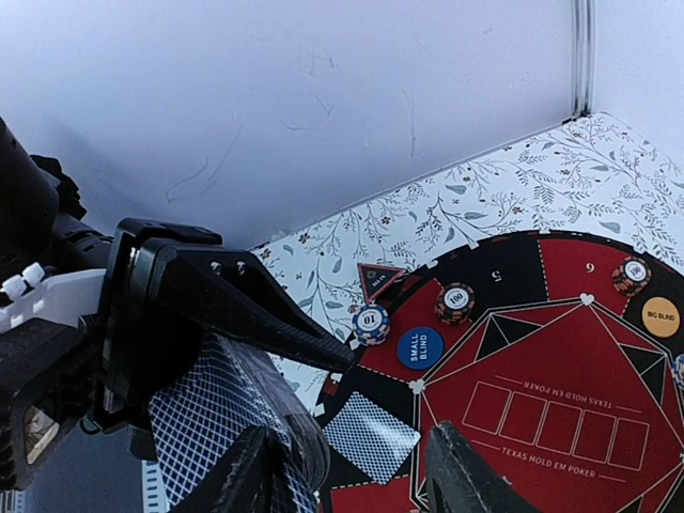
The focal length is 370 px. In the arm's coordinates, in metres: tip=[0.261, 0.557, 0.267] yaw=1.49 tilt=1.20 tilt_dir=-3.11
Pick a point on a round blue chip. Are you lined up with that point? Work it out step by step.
Round blue chip: at (421, 344)
Where the gripper would land, going straight down: (431, 494)
Offset right in the image ~ 0.009 m, after correcting for the viewing angle (in raw pixels, the point is left of the landing spot)
Offset up in the image ~ 0.154 m
Image right, in the arm's axes = (cos(yaw), sin(yaw)) = (cos(1.49), sin(1.49)) = (0.081, 0.997)
Image up, in the arm's axes = (-sin(yaw), cos(yaw)) = (-0.997, 0.081)
Move = offset right * image right + offset up * image up = 0.009 * (0.081, 0.997) + 0.154 * (-0.997, 0.081) = (-0.153, 0.021) m
Target = tip + move = (0.261, 0.557) + (-0.153, 0.021) = (0.108, 0.578) m
Distance to move = sqrt((-0.153)**2 + 0.021**2) = 0.154 m
Lined up (within 0.02 m)? 0.154 >= 0.02, so no
